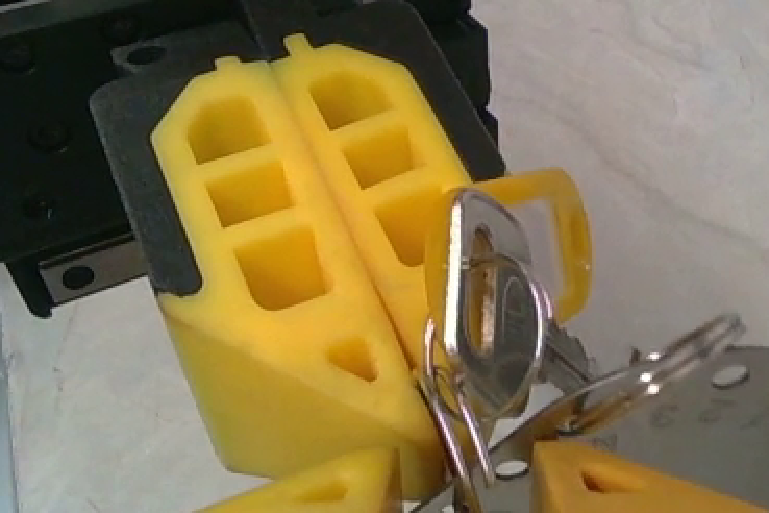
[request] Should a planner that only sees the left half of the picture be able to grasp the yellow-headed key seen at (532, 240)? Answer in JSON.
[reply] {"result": "no"}
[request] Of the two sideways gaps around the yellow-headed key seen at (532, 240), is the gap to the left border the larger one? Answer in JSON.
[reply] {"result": "yes"}
